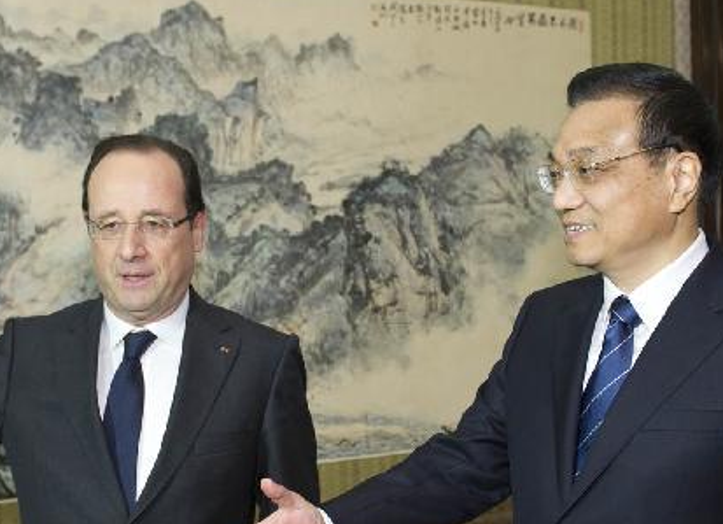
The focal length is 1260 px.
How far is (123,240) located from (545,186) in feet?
2.13

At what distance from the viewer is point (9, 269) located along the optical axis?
11.9 ft

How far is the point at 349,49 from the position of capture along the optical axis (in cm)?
439

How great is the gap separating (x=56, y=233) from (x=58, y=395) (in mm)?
1825

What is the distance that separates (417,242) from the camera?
457 centimetres

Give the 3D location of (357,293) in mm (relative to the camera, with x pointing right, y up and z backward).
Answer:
(-15, -112, -4423)

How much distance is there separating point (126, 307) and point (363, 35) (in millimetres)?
2617

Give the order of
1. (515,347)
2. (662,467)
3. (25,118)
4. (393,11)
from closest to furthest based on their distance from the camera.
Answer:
(662,467) < (515,347) < (25,118) < (393,11)

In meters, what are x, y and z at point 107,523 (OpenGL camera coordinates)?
(-0.39, -0.40, -1.90)

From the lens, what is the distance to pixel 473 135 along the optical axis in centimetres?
472

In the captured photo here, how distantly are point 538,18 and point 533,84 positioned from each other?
9.9 inches

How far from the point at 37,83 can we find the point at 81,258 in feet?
1.74

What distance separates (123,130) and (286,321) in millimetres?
856

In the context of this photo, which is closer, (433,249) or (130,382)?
(130,382)

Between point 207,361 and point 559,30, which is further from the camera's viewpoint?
point 559,30

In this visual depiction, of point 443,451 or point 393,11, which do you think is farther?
point 393,11

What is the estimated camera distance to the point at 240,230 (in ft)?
13.6

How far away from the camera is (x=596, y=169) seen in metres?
1.85

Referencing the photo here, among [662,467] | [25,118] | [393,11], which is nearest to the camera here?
[662,467]

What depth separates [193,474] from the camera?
1948 millimetres

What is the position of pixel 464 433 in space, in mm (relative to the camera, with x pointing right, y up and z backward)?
(172, -289, -2131)

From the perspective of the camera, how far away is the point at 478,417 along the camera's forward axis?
213 cm

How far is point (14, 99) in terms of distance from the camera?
365 centimetres
